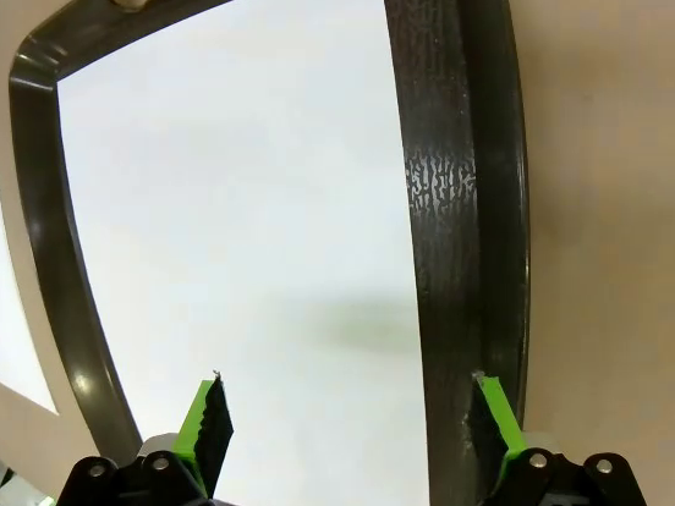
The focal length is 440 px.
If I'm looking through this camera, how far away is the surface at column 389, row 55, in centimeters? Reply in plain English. From the lens, the surface at column 389, row 55 is about 15.3 cm away.
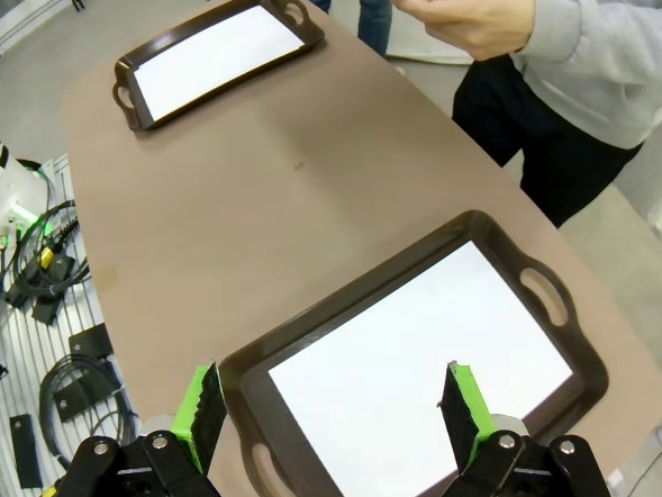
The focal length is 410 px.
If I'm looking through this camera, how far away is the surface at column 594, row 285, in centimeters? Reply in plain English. From the lens, the surface at column 594, row 285 is about 45.8 cm away.
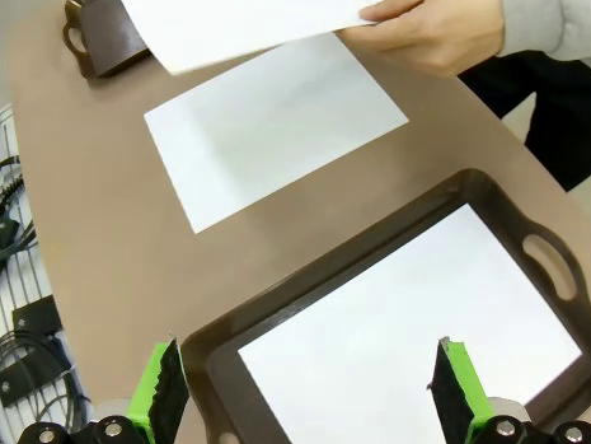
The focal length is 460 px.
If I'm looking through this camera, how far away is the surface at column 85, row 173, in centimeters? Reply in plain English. From the lens, the surface at column 85, row 173 is about 59.1 cm away.
